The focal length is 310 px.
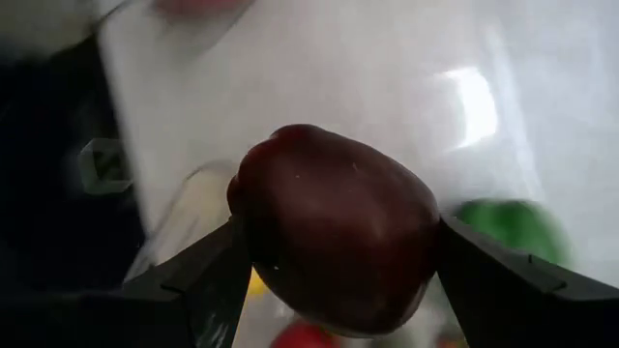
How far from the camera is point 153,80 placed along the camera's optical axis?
305mm

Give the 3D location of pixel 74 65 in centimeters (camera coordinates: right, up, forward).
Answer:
(-25.2, 11.9, 32.8)

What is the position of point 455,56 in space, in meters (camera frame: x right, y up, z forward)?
(0.108, 0.091, 0.235)

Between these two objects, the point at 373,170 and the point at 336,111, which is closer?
the point at 373,170

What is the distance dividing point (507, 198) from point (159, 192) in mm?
312

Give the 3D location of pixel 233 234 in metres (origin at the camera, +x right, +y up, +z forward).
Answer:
(-0.022, -0.016, 0.088)

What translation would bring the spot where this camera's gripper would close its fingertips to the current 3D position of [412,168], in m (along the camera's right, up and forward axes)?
(0.070, 0.025, 0.141)

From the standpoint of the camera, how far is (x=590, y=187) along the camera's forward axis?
0.720 ft

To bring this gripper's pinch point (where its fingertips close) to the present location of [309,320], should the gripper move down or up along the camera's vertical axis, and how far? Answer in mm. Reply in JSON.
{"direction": "down", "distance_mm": 30}

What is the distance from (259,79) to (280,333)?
23.3 centimetres

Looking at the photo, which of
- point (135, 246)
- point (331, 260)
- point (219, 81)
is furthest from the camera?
point (135, 246)

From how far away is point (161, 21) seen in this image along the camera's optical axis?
0.973 ft

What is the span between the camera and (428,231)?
0.09 m

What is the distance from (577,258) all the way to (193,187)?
1.057 ft

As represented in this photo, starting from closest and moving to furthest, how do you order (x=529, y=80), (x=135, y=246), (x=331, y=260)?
1. (x=331, y=260)
2. (x=529, y=80)
3. (x=135, y=246)

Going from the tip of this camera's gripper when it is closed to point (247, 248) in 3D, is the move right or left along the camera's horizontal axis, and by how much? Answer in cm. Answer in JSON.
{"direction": "left", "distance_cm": 3.0}

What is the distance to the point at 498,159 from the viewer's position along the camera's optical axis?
0.764ft

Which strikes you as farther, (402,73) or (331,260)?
(402,73)

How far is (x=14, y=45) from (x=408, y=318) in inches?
18.79

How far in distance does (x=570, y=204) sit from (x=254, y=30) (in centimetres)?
28.4

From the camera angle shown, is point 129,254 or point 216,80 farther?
point 129,254

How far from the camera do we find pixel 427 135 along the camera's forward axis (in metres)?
0.24

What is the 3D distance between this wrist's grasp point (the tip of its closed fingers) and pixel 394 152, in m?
0.16

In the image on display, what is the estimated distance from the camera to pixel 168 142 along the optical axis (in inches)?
12.05

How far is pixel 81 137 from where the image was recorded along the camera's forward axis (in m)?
0.33

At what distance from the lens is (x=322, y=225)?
0.292ft

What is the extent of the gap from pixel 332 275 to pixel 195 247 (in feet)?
0.13
